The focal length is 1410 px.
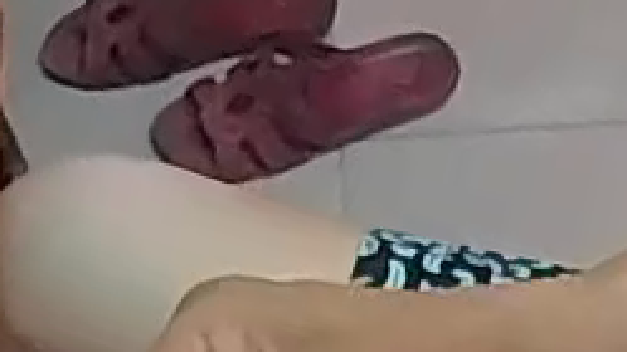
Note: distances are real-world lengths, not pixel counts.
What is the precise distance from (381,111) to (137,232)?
1.607ft

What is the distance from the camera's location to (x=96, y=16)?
3.485 ft

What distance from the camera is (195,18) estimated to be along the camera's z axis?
107.7cm

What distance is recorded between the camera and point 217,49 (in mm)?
1082

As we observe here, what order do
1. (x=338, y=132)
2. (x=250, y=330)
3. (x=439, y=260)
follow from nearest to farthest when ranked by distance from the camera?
(x=250, y=330), (x=439, y=260), (x=338, y=132)

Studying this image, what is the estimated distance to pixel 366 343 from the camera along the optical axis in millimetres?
311

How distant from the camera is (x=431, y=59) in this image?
1.02 meters

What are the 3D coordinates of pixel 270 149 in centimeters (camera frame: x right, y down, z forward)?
(-3.1, -1.9, 102.4)

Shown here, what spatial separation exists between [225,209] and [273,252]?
0.03 metres

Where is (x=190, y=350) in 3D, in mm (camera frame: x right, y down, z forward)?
(-28, 40, 321)

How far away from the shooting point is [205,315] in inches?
12.79

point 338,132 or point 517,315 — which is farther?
point 338,132

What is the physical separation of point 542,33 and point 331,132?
28.7cm

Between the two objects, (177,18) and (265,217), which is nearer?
(265,217)

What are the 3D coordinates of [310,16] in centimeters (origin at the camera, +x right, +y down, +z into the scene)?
(-0.2, -12.3, 109.5)

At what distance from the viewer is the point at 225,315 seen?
0.32 m

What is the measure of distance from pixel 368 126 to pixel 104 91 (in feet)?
0.66

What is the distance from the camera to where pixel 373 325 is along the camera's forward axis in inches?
12.41

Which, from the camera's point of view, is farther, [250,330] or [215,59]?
[215,59]

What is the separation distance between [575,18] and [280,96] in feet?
1.09

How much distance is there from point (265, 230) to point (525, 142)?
521mm

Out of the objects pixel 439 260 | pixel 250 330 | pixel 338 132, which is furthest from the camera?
pixel 338 132

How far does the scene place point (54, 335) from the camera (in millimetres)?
552
